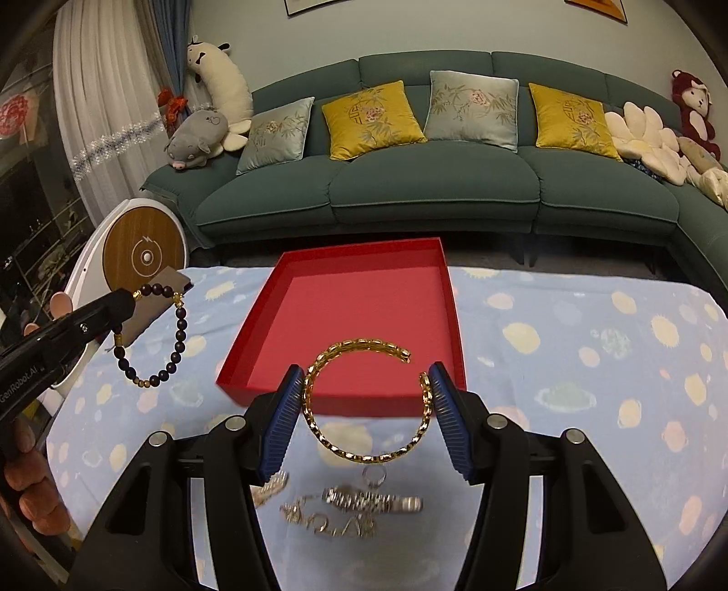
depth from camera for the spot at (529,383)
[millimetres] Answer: 236 mm or so.
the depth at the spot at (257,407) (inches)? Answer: Roughly 3.3 in.
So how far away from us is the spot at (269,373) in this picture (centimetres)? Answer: I'd say 30.6 cm.
